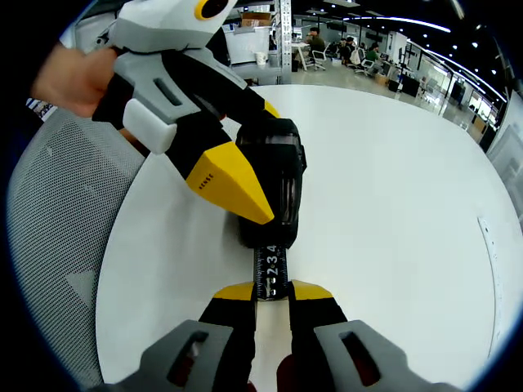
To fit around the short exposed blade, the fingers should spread 0.02 m.
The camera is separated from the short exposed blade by 0.11 m.
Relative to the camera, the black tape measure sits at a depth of 0.10 m.
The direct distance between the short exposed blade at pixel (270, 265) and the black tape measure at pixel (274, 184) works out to 0.05 m.
